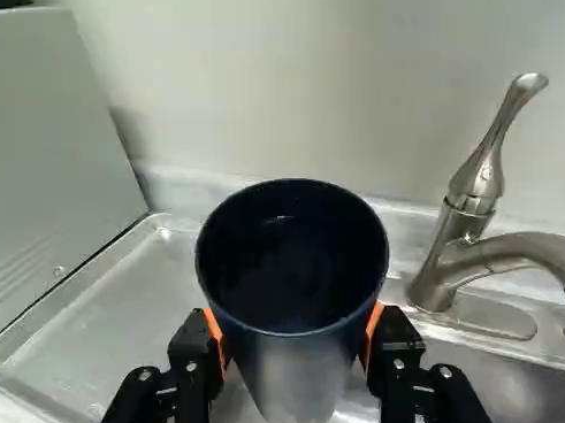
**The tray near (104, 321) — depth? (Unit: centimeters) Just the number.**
35.9

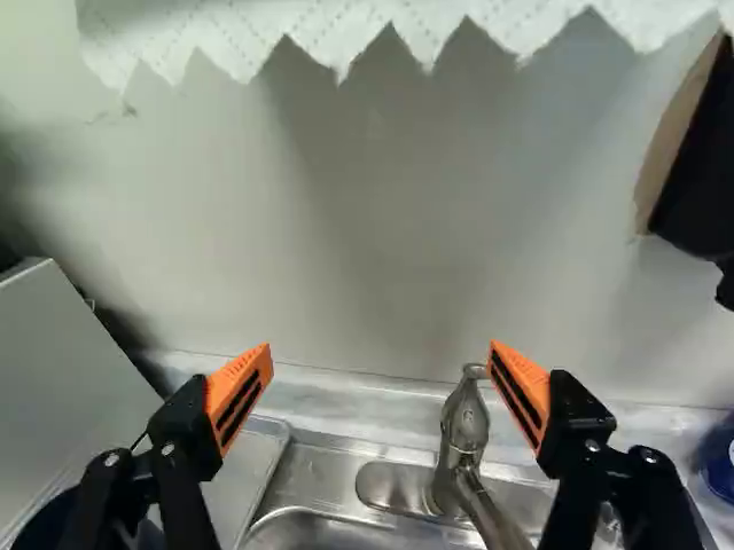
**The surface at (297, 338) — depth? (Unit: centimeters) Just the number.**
41.5

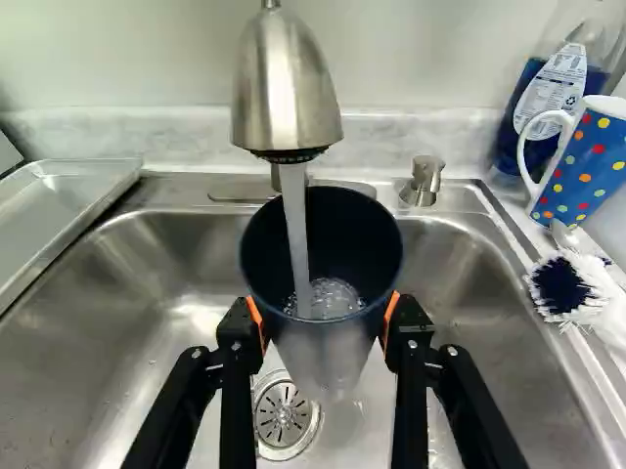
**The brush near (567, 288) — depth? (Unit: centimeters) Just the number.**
20.2

